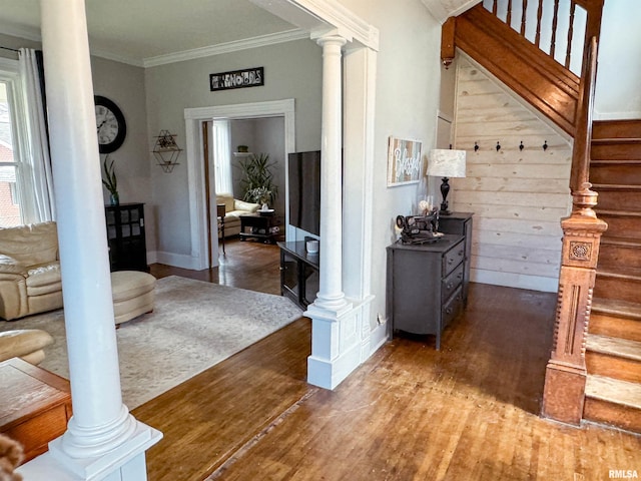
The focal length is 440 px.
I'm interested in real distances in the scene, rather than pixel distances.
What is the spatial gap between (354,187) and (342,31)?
96 cm

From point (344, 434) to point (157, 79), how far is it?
5207 millimetres

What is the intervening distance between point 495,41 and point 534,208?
1.81m

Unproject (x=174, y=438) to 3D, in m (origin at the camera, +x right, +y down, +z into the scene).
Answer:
(-0.76, 1.04, 2.29)

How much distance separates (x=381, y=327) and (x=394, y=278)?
404mm

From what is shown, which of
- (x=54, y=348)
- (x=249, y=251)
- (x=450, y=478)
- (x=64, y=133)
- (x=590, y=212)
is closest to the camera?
(x=64, y=133)

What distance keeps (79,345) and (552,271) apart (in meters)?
4.76

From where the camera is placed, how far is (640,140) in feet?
11.0

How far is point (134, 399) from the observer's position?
2668mm

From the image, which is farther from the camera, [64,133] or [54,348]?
[54,348]

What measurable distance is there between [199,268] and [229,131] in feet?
13.8

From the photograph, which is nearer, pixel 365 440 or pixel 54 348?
pixel 365 440

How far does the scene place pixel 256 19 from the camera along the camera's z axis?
4168 millimetres

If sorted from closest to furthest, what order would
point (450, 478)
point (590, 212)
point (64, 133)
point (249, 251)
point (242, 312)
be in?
point (64, 133) < point (450, 478) < point (590, 212) < point (242, 312) < point (249, 251)

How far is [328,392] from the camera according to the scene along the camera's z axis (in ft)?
9.05

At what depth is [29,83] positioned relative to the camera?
4.64 meters

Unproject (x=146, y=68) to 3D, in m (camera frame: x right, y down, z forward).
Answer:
(-2.33, -2.30, 5.84)

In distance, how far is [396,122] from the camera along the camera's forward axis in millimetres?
3404

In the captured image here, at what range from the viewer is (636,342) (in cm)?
262

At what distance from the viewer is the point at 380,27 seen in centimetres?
303

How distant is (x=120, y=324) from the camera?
3.84m

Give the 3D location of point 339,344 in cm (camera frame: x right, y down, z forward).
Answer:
(12, 68, 286)

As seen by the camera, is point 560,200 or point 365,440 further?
point 560,200
